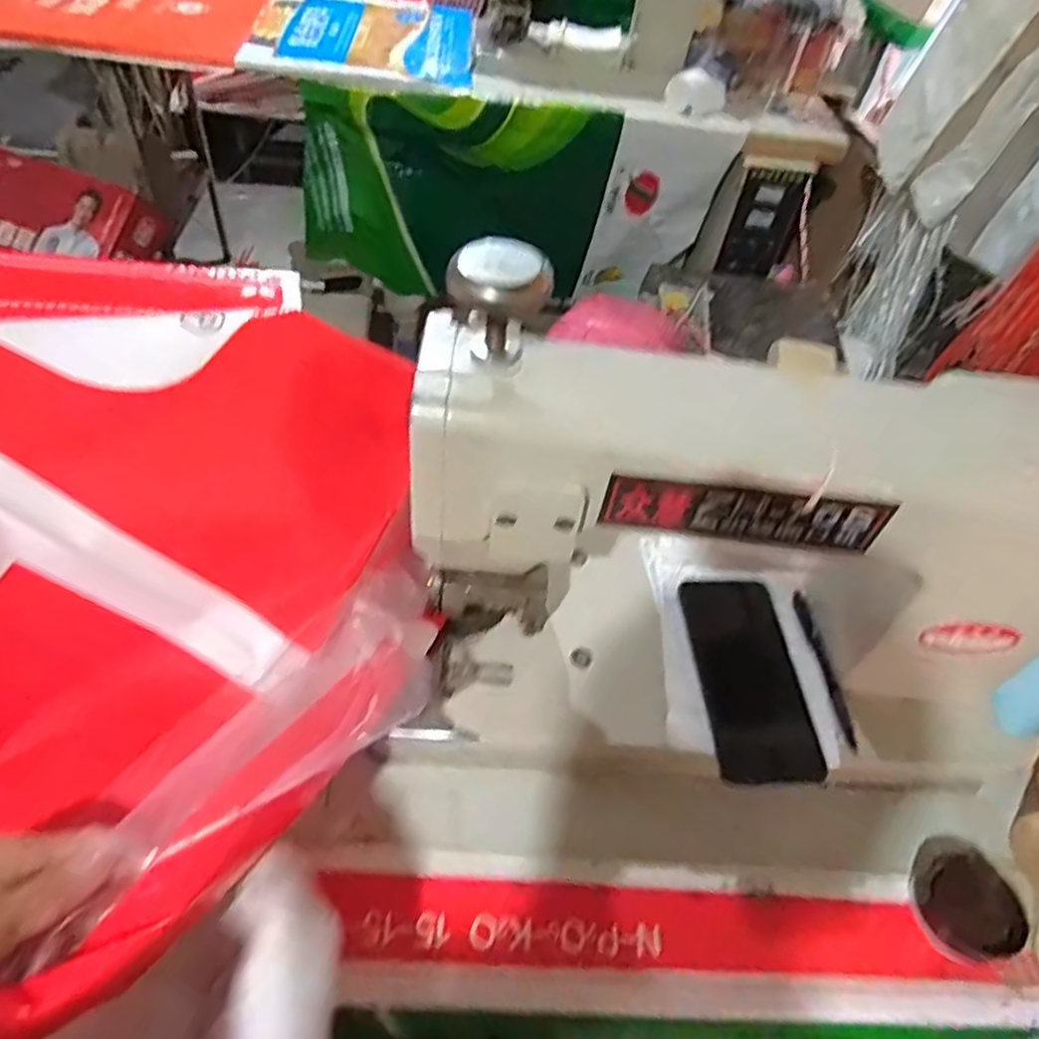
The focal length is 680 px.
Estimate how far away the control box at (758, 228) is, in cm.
147.6
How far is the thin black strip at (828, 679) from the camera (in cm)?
53.7
